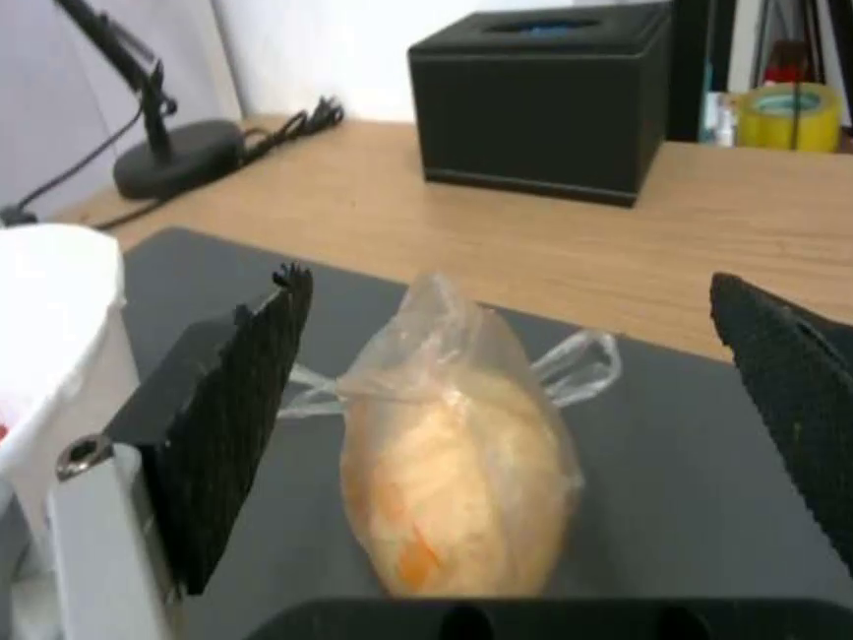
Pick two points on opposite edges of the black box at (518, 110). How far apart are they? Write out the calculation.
Actual size ≈ 21.4 cm
Edge pixels: (416, 116), (666, 103)
Size in pixels = sqrt((666 - 416)^2 + (116 - 103)^2) = 250 px
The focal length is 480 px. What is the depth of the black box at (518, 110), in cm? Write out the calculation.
Depth = focal length * actual size / size in pixels = 480 * 21.4 / 250 = 41.1 cm
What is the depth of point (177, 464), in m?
0.074
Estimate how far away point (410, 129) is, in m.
0.539
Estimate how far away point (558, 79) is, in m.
0.368
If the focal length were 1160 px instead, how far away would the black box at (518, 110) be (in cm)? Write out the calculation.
Depth = focal length * actual size / size in pixels = 1160 * 21.4 / 250 = 99.3 cm
